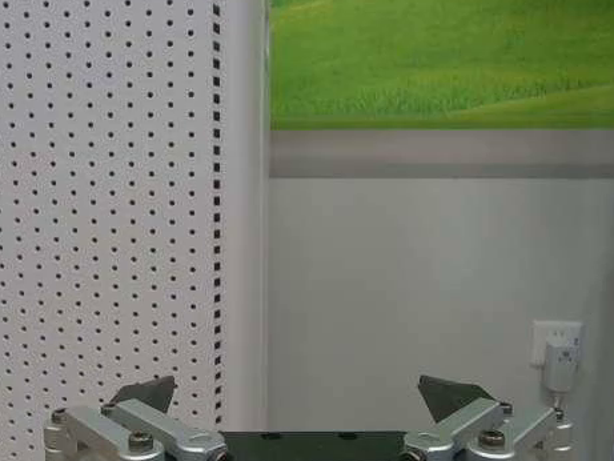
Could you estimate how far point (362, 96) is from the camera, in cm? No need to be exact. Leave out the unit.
95
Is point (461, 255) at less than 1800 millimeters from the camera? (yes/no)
Yes.
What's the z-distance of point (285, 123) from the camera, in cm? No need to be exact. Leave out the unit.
96
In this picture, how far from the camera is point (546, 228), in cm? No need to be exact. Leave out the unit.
96
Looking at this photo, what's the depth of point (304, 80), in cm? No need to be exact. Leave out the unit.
95
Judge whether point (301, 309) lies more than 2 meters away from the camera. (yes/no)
No.
